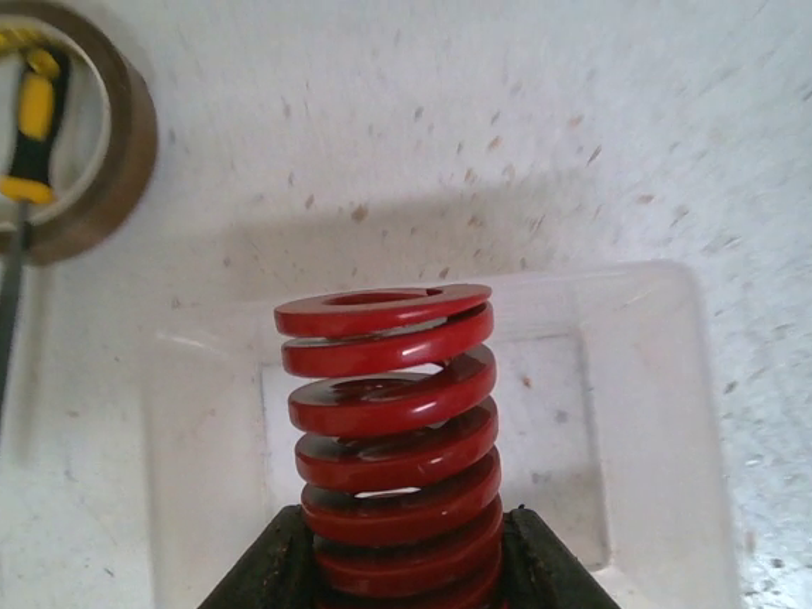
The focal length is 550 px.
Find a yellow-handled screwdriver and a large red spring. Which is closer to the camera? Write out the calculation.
Yellow-handled screwdriver: at (7, 283), depth ≈ 19.1 cm
Large red spring: at (389, 466), depth ≈ 7.8 cm
Comparison: 7.8 < 19.1
Closer: large red spring
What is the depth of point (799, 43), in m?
0.215
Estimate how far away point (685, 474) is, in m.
0.203
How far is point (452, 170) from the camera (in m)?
0.214
